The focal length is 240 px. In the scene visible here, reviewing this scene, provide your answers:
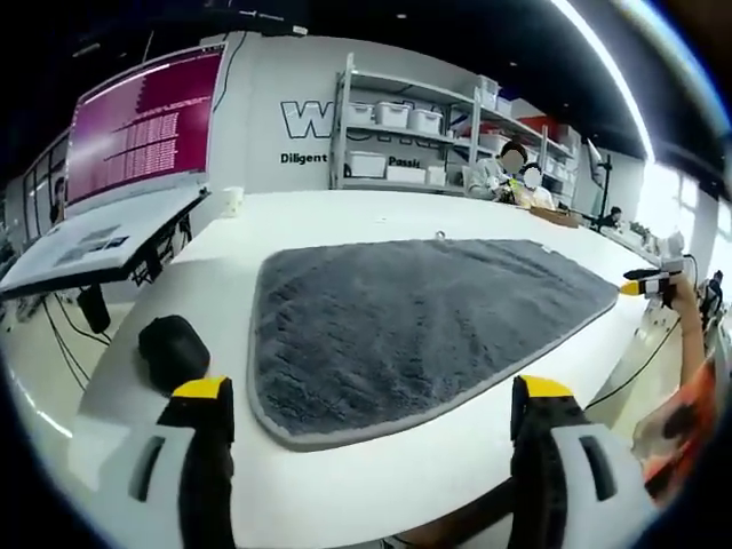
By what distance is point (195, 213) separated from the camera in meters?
2.067

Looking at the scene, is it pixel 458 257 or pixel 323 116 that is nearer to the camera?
pixel 458 257

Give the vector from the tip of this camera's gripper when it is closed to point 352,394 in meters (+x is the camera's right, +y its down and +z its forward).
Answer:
(-0.011, 0.043, 0.049)

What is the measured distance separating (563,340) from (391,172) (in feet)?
8.065

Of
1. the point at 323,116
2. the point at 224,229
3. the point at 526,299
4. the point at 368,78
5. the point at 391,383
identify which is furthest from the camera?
the point at 323,116

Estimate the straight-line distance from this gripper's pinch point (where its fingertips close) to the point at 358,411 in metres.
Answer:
0.063

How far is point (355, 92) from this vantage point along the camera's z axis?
2194mm

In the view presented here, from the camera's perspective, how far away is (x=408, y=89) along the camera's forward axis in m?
2.093

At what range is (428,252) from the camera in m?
0.450

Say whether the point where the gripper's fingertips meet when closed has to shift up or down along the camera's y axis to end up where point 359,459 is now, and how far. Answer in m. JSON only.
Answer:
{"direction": "down", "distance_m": 0.074}

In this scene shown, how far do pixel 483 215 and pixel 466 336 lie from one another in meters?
0.812

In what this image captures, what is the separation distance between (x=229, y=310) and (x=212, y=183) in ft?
8.317

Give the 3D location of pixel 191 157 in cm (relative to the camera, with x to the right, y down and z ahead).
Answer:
(-24.9, -16.3, 23.7)

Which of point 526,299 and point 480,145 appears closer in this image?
point 526,299

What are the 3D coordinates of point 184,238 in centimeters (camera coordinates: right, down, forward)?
(-199.6, -38.6, 201.0)

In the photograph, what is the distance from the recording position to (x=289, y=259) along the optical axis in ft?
1.224

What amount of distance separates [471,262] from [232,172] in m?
2.562

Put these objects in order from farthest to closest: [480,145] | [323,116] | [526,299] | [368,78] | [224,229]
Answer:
1. [480,145]
2. [323,116]
3. [368,78]
4. [224,229]
5. [526,299]

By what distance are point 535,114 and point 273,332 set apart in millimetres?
5507

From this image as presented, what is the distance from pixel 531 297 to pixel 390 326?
0.789 ft

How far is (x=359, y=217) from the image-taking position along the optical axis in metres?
0.656

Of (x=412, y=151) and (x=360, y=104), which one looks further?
(x=412, y=151)

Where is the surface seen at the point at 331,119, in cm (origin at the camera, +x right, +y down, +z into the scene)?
(-45.1, -176.5, 232.4)

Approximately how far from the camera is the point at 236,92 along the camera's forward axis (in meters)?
1.671

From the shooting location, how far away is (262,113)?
79.00 inches

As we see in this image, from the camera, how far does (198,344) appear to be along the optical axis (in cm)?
17.8

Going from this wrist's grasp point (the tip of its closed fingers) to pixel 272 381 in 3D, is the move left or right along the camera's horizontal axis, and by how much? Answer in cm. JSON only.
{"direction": "left", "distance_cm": 7.8}
